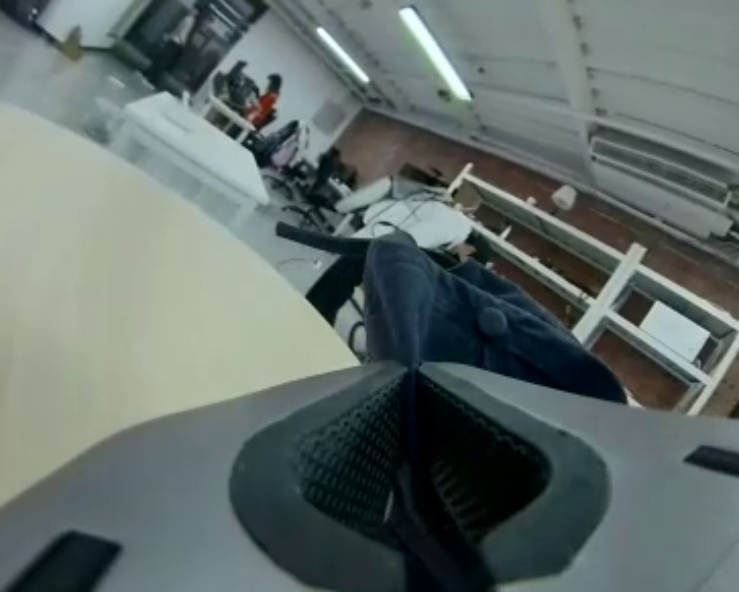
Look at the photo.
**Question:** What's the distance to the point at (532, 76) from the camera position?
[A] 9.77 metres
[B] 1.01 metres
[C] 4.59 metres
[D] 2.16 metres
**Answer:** D

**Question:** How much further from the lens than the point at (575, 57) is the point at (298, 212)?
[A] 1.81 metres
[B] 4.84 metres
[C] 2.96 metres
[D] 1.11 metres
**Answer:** C

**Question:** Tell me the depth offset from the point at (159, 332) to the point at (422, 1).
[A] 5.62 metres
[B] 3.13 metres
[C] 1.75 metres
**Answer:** C

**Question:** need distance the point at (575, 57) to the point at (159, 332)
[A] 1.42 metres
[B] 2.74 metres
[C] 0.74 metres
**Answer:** B

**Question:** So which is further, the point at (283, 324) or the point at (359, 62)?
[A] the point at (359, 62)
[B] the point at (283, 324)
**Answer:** A

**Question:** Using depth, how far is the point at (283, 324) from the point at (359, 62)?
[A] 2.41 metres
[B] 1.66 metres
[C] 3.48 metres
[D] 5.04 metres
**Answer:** D

